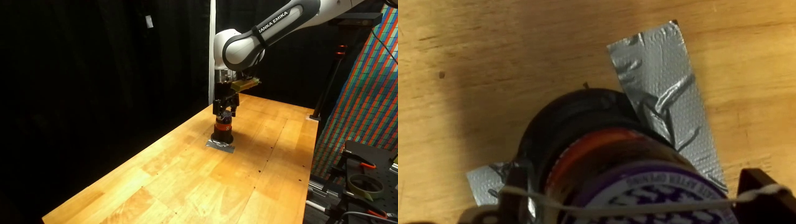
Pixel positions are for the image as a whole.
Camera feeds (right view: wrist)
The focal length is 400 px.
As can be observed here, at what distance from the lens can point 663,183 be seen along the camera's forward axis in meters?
0.138

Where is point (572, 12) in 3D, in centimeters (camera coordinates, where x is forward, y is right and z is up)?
(24.7, -1.6, 6.2)

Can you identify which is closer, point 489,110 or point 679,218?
point 679,218

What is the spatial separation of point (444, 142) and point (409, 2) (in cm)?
8.9

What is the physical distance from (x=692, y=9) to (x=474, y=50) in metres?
0.139

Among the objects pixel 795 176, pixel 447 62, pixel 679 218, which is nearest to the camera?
pixel 679 218

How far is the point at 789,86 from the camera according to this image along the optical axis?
0.277 metres

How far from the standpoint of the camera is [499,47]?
244 mm

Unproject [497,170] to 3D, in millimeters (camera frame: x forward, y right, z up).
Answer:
(256, -66, -39)

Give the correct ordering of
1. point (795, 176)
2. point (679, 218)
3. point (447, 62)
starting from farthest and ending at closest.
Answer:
point (795, 176), point (447, 62), point (679, 218)

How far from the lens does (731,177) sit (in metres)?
0.281

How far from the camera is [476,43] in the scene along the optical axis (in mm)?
241

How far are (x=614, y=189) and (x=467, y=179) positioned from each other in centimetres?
15.2

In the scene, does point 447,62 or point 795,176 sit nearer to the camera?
point 447,62

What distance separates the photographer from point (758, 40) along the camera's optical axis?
268 millimetres

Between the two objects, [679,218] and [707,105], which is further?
[707,105]

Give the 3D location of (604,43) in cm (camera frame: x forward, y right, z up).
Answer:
(25.4, 0.4, 4.3)

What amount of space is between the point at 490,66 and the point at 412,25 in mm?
52

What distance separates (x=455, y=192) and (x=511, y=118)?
63 millimetres

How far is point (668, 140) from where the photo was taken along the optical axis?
0.880 feet

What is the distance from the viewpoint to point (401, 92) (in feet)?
0.784

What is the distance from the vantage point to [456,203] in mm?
255

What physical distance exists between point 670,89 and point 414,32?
166mm
